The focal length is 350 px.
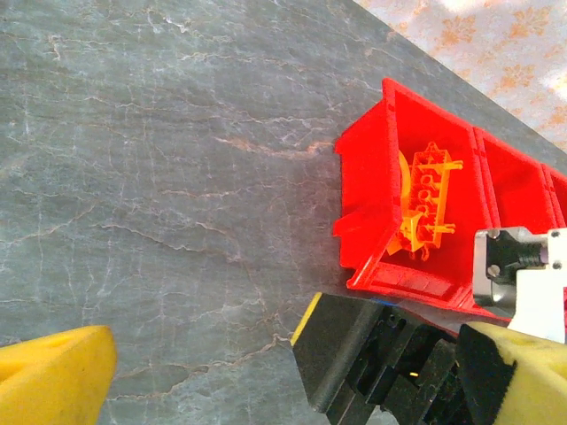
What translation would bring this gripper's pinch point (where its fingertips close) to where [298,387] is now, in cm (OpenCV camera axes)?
(1.3, 9.3, 16.1)

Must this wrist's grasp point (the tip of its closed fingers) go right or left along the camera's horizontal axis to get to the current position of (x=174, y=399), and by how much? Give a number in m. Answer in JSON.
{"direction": "left", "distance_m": 0.066}

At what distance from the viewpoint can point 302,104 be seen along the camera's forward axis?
35.9cm

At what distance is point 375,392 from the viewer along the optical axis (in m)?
0.150

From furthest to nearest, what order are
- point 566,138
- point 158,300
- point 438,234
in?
point 566,138, point 438,234, point 158,300

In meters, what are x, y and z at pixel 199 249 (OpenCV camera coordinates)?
(-0.058, 0.026, 0.255)

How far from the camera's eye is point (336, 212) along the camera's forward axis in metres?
0.331

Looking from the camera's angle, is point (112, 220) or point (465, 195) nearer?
point (112, 220)

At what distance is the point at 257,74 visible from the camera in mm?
344

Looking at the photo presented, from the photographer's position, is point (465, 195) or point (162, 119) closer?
point (162, 119)

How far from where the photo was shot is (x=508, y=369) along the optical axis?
0.073m

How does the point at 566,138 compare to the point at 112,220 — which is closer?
the point at 112,220

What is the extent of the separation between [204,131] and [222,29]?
0.124m

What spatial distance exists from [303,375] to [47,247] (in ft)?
0.553

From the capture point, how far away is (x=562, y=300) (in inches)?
5.63

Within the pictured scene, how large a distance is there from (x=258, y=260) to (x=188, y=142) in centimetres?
11.1

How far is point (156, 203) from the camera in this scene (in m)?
0.252

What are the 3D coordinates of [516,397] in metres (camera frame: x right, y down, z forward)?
(0.048, 0.038, 0.070)

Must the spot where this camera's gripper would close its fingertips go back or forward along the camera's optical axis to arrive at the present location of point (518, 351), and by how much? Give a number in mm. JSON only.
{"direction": "back", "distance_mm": 21}

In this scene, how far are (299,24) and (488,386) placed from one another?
1.372 ft

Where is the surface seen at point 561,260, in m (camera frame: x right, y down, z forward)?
(0.125, 0.021, 0.152)

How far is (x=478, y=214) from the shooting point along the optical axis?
0.312 meters

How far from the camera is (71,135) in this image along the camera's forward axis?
23.9cm

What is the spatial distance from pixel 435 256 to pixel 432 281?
0.153 feet

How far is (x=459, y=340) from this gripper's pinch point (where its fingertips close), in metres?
0.047

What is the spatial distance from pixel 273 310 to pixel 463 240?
0.187m

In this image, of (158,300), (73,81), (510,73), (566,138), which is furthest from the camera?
(566,138)
